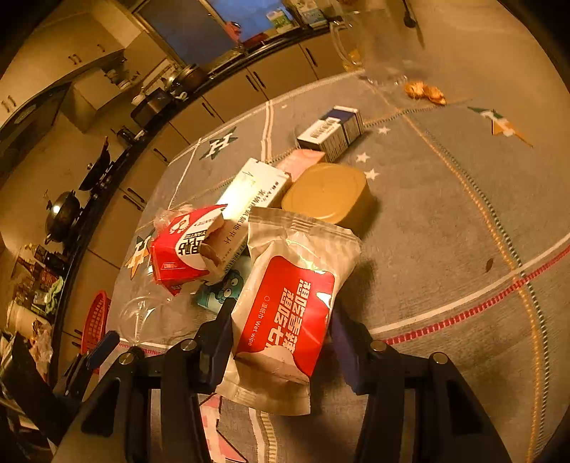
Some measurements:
The Euclidean distance from the wet-wipe packet at column 289, row 303 to point column 254, row 229 measures 4.7 cm.
The Euclidean distance from point column 241, row 89 to point column 216, row 268 measures 144.6 cm.
The Euclidean distance from point column 305, row 100 to point column 133, row 375 measures 45.1 cm.
